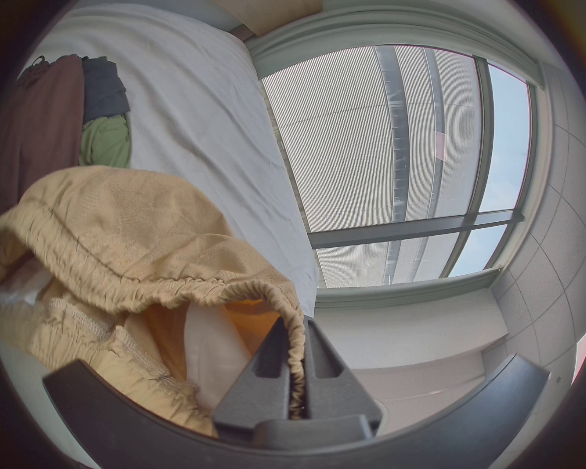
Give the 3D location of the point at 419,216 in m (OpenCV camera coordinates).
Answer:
(1.171, -0.164, 1.217)

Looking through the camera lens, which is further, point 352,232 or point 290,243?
point 352,232

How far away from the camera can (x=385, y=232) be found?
128.9cm

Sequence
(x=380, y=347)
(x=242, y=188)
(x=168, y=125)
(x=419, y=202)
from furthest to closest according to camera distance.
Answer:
(x=380, y=347) → (x=419, y=202) → (x=242, y=188) → (x=168, y=125)

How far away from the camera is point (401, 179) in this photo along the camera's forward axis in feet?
3.442

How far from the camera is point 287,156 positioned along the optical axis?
43.48 inches

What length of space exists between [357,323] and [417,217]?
4.708 ft

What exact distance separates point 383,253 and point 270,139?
1.399 m

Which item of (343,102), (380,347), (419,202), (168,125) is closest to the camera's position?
(168,125)

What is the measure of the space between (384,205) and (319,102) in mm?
952

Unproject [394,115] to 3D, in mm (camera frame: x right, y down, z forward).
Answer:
(673, -792, 780)

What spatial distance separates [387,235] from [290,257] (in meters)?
0.925

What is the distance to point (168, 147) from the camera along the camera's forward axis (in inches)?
10.18

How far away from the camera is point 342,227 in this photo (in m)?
1.451

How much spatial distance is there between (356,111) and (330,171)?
46.7 centimetres

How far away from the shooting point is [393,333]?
1.523m

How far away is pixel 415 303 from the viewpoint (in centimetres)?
164.1

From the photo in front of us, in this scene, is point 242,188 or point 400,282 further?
point 400,282

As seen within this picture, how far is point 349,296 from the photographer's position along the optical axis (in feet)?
5.664

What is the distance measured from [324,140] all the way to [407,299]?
200.8 cm

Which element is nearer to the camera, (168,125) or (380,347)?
(168,125)

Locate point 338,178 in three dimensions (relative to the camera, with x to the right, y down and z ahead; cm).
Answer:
(34.7, -43.1, 115.6)

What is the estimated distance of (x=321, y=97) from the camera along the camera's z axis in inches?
31.87
